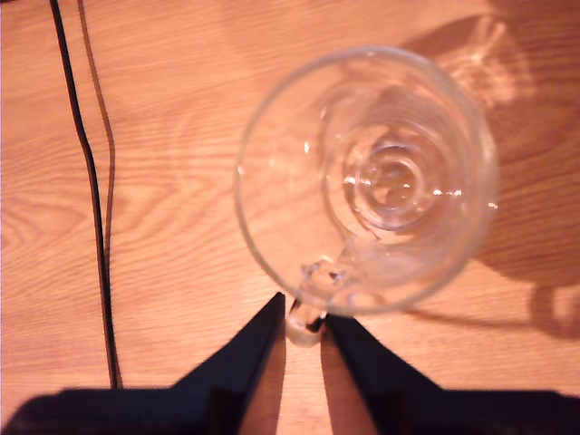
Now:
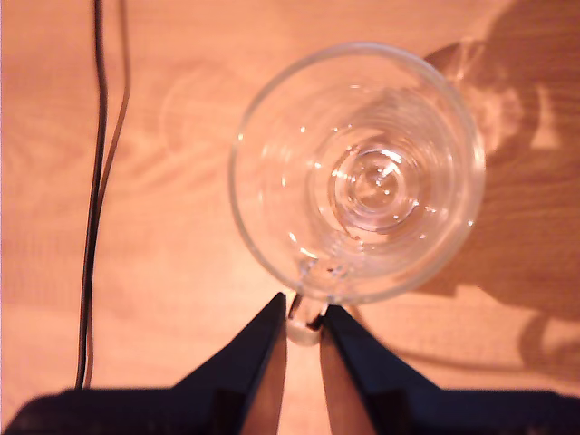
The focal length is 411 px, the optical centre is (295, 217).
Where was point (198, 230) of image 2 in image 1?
[202, 267]
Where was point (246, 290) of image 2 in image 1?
hidden
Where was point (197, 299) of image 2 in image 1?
[214, 335]
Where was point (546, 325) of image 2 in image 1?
[562, 297]
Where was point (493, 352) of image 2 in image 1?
[514, 334]
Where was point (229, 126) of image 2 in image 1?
[212, 162]
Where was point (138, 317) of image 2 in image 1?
[163, 363]
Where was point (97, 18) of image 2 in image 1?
[73, 87]
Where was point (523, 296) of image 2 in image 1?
[532, 272]
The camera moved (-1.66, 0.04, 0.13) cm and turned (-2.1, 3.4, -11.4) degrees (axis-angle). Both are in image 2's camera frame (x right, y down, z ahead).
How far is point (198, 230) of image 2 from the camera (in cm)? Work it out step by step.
Same point in image 1: (202, 267)
Lens distortion: small
Without the rotation = (202, 267) rotated by (2.1, -3.4, 11.4) degrees = (170, 231)
Disparity in x = 170 - 198 = -28 px
Pixels from centre = 170 - 295 = -125 px
Depth = (focal length * move right - pixels from centre * move ahead) / disparity = (411 * (-1.66) - (-125) * 0.13) / (-28) = (-682.26 - (-16.25)) / (-28) = -666.01 / (-28) = 23.8 cm
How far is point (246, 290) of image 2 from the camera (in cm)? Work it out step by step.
Same point in image 1: hidden, so can't triangulate
Depth ≈ 23.1 cm
